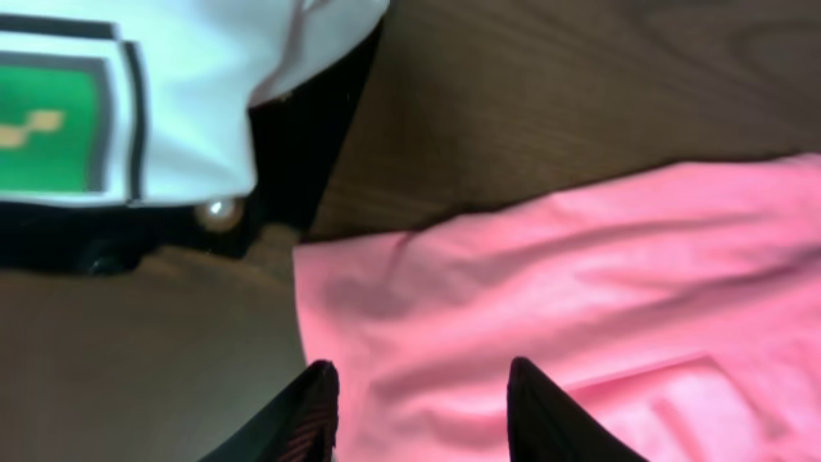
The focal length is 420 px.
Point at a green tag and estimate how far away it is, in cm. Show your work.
Position in the image: (49, 98)
Edge pixels: (51, 67), (51, 191)
Size in the image = 191 - 67 = 124 px
Physical size ≈ 4.8 cm
Depth = focal length × physical size / size in the image = 420 × 4.8 / 124 = 16.3 cm
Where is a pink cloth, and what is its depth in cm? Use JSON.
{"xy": [636, 280], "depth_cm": 27.6}
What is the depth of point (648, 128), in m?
0.298
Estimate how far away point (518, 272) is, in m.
0.263
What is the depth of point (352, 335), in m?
0.237
